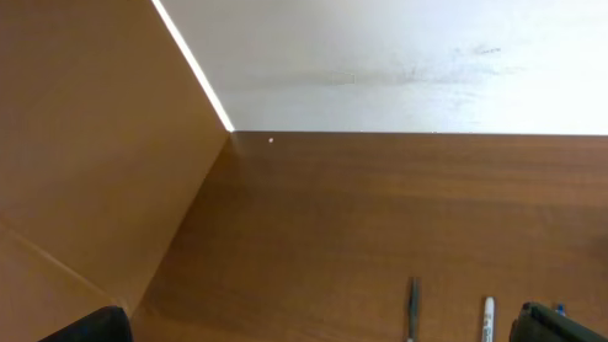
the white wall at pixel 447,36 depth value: 0.589 meters.
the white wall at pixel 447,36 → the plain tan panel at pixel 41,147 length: 0.573 meters.
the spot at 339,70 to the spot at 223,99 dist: 0.269 meters.
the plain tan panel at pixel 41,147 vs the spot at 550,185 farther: The spot at 550,185.
